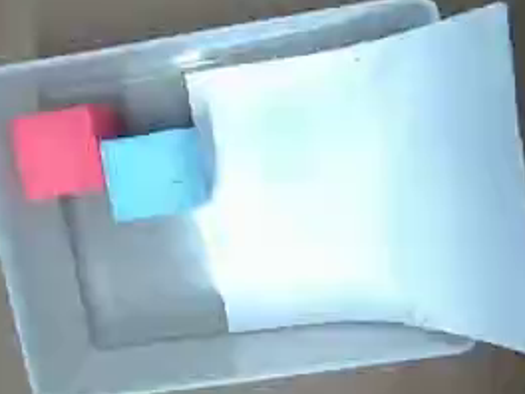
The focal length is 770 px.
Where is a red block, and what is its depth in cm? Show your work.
Location: (56, 142)
Edge pixels: (61, 110), (75, 193)
Size in pixels = √((75 - 61)² + (193 - 110)²) = 84 px
Real size ≈ 6.0 cm
Depth = focal length · real size / size in pixels = 770 · 6.0 / 84 = 55.0 cm
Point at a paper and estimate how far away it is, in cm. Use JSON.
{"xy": [370, 201], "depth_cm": 61.7}
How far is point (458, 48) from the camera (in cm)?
48.6
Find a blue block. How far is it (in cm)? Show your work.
Location: (154, 172)
Edge pixels: (105, 182), (207, 166)
Size in pixels = √((207 - 105)² + (182 - 166)²) = 103 px
Real size ≈ 7.6 cm
Depth = focal length · real size / size in pixels = 770 · 7.6 / 103 = 56.8 cm
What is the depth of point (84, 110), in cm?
55.6
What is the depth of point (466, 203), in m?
0.52
